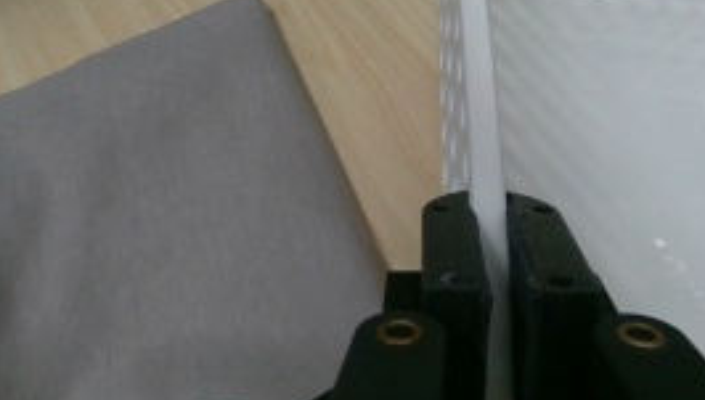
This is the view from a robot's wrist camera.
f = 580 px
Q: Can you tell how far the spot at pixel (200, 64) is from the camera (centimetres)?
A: 22.9
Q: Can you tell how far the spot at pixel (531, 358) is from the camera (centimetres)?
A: 7.3
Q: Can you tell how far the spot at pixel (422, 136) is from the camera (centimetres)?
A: 21.9
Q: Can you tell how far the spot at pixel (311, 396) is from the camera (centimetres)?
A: 16.5
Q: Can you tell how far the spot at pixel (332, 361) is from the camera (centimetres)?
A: 16.9
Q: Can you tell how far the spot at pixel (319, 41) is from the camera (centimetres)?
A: 24.9
